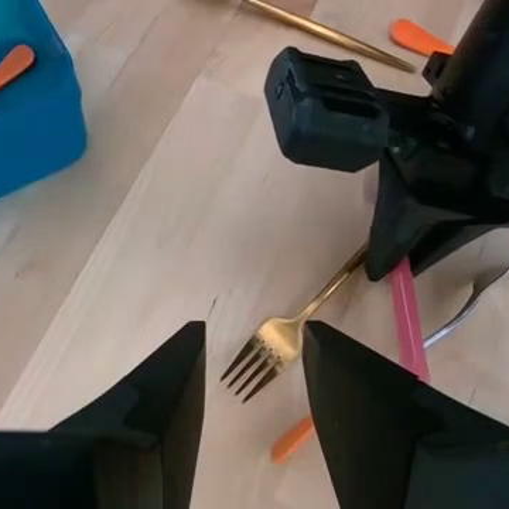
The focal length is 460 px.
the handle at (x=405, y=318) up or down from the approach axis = down
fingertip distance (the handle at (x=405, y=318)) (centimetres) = 14.3
